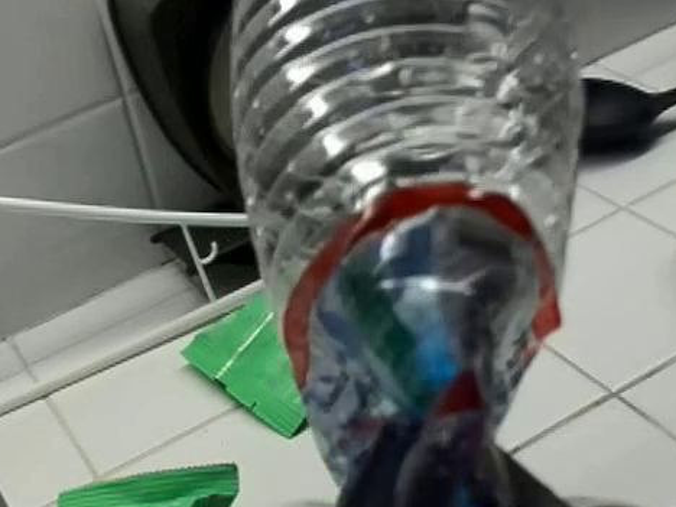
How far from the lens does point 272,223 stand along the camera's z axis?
0.17 m

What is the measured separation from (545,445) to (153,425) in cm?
19.4

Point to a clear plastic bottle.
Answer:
(405, 71)

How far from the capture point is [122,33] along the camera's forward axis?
558mm

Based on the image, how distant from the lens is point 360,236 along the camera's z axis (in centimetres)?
15.5

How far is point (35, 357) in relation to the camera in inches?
23.40

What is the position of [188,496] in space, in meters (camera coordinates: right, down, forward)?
(-0.064, 0.104, 0.444)

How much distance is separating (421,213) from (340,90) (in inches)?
1.04

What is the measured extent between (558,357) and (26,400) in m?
0.28

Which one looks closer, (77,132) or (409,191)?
(409,191)

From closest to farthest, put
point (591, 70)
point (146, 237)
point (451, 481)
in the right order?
1. point (451, 481)
2. point (146, 237)
3. point (591, 70)

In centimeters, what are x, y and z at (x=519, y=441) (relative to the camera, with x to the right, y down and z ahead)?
(8.3, 8.7, 49.1)

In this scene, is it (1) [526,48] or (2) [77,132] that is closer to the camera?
(1) [526,48]

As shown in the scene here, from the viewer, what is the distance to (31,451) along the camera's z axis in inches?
20.84

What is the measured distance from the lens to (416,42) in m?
0.17

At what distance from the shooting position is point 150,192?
62.5 cm

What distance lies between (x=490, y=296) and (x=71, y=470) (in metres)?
0.41

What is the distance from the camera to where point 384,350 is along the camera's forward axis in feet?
0.49
